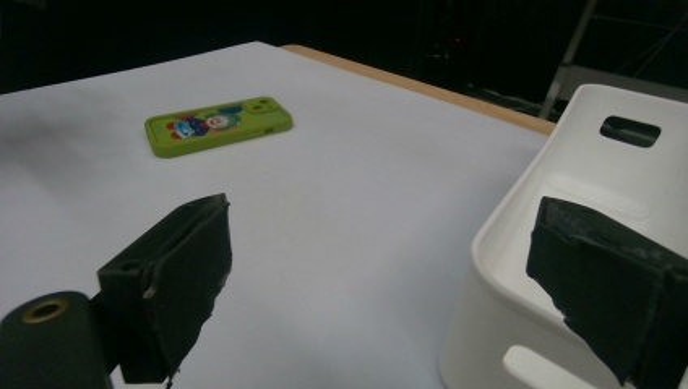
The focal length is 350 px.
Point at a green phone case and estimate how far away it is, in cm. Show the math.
Position in the image: (193, 130)
Edge pixels: (149, 139), (287, 113)
Size in the image = √((287 − 149)² + (139 − 113)²) = 140 px
Physical size ≈ 14.9 cm
Distance from the camera = focal length × physical size / size in the image = 350 × 14.9 / 140 = 37.2 cm
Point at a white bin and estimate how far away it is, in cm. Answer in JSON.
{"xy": [500, 337], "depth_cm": 13.6}
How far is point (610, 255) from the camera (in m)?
0.066
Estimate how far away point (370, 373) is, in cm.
19.3
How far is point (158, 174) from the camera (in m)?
0.328
